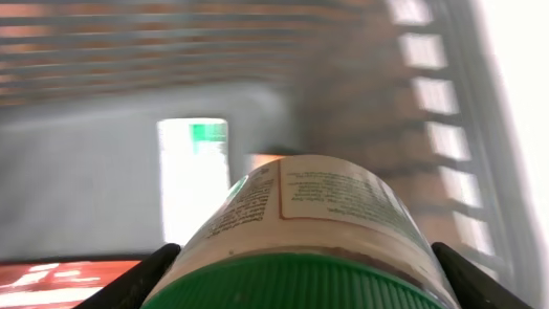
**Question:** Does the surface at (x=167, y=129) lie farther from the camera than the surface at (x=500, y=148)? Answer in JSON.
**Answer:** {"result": true}

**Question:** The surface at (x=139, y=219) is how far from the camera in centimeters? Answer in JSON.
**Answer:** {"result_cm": 34.6}

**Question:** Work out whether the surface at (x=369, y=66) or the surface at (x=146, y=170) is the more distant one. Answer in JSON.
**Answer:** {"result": "surface at (x=146, y=170)"}

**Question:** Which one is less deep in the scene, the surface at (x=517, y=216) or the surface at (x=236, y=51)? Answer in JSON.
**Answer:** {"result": "surface at (x=517, y=216)"}

